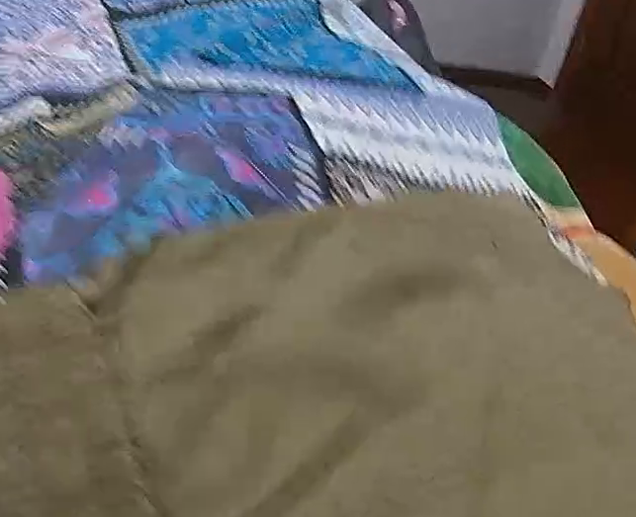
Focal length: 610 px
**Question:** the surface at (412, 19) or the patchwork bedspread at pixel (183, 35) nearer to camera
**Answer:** I'd say the patchwork bedspread at pixel (183, 35).

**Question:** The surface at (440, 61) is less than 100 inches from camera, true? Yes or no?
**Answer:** yes

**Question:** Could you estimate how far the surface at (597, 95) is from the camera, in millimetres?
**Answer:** 2174 millimetres, roughly.

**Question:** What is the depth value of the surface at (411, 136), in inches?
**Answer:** Looks like 20.0 inches.

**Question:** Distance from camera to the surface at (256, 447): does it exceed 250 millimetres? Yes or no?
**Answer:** no

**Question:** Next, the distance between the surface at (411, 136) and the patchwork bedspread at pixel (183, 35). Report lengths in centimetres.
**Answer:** 27.3 centimetres or so.

